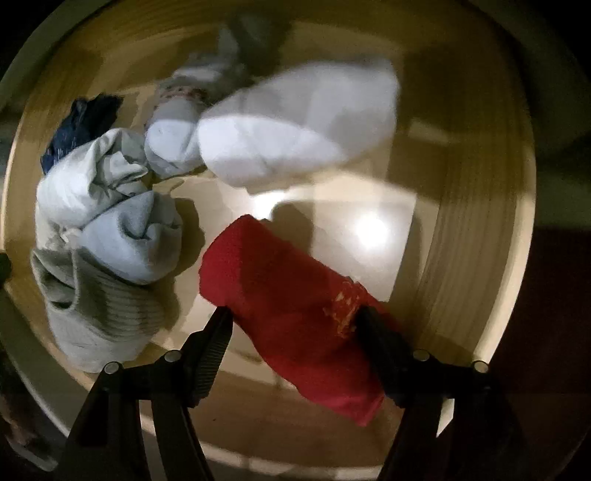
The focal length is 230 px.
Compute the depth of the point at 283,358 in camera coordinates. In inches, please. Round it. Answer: 4
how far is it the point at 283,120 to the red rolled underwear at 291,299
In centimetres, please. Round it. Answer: 8
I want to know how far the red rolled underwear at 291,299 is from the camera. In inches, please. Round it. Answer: 4
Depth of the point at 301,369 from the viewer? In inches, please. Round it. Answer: 4
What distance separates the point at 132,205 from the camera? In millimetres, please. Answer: 99
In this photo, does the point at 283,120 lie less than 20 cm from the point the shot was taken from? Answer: yes
